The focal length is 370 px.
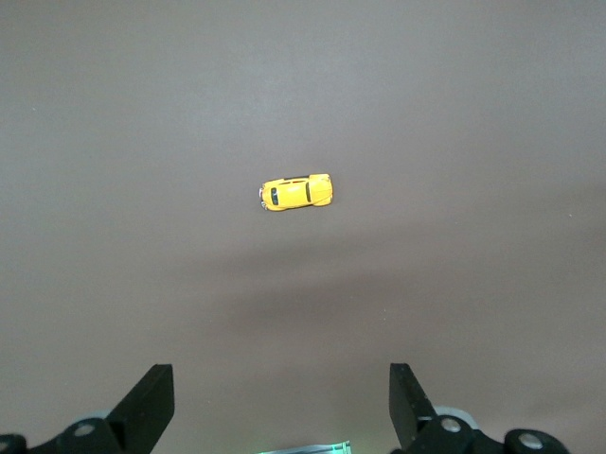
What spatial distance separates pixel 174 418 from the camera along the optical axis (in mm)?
638

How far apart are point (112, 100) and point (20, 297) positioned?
0.35 meters

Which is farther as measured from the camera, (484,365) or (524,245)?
(484,365)

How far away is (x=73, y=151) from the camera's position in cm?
54.1

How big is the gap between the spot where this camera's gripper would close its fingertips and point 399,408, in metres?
0.05

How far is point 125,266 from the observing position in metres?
0.58

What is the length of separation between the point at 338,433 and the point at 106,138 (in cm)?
62.7

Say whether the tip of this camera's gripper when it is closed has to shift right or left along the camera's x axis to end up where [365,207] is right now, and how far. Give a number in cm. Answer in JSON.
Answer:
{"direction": "right", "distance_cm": 10.5}

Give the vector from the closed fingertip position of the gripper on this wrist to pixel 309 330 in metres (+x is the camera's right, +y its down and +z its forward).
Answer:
(0.016, 0.105, 0.451)

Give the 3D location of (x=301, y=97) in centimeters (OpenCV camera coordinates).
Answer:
(-0.6, -19.6, 54.0)

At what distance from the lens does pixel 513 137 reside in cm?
56.5

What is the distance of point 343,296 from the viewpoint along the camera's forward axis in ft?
1.99

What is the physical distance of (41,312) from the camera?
0.59m

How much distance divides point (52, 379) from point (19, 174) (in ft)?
1.12

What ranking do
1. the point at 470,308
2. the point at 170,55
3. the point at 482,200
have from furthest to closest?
the point at 470,308 → the point at 482,200 → the point at 170,55

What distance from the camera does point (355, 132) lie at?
55.3 cm

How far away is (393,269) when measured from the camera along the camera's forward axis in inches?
23.60

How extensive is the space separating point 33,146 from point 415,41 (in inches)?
22.87

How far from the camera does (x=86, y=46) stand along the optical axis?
1.683 ft

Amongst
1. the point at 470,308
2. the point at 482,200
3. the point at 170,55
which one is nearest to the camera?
the point at 170,55

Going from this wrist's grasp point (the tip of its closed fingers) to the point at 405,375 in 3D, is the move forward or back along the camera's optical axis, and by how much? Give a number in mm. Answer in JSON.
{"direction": "back", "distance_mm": 31}

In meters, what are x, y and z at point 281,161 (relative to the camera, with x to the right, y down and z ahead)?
(-0.037, -0.106, 0.558)

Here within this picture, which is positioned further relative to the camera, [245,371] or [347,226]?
[245,371]

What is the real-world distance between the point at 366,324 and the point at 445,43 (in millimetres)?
453

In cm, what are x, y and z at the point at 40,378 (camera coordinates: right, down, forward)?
(-44.6, 24.9, 61.1)

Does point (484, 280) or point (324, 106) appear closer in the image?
point (324, 106)

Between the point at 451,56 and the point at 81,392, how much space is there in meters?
0.80
